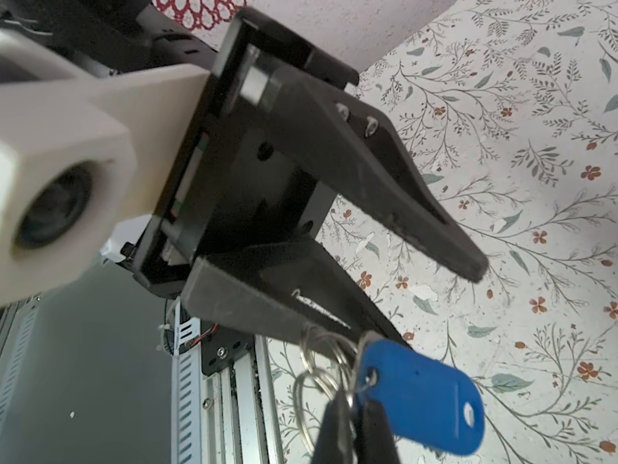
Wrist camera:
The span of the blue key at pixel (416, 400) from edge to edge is 2.3 centimeters.
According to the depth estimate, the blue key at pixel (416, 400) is 11.4 centimeters from the camera.
